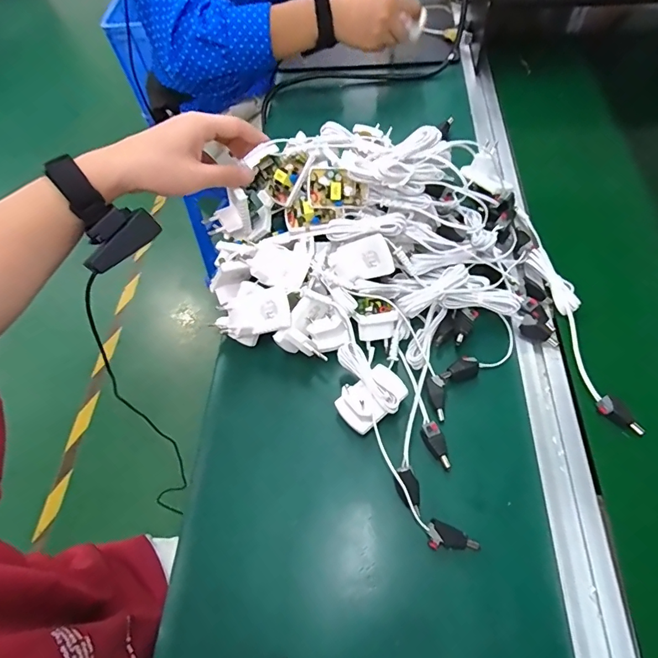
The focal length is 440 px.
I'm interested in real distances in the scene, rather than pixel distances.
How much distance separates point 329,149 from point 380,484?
0.324m

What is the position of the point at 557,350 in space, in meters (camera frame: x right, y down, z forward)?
(0.220, 0.021, 0.423)

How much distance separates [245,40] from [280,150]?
277mm

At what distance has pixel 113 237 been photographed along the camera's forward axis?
0.386 metres

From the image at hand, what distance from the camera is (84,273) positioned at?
1.359 metres

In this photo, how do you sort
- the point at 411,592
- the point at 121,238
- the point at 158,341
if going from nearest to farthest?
the point at 411,592 < the point at 121,238 < the point at 158,341

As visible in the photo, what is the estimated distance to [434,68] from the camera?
69.3 centimetres

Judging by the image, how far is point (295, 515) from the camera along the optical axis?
1.297 feet

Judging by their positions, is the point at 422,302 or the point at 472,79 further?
the point at 472,79

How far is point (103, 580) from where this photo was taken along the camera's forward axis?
0.358 metres

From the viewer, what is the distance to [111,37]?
132.8 cm

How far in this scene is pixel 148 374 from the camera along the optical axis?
56.65 inches

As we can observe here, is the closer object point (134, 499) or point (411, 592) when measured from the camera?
point (411, 592)

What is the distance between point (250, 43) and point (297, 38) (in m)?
0.065

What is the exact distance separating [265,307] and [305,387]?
0.086 metres

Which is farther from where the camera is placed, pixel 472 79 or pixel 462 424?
pixel 472 79

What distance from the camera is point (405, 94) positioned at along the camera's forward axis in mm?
687

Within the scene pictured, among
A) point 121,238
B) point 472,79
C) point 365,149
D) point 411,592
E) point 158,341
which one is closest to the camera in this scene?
point 411,592

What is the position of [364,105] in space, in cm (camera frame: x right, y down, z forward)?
(5.5, -34.6, 67.9)

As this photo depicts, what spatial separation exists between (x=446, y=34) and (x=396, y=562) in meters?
0.793

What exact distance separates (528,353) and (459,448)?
118mm

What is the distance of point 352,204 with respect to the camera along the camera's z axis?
1.448ft

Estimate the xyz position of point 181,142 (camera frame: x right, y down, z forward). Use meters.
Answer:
(-0.132, -0.167, 0.395)
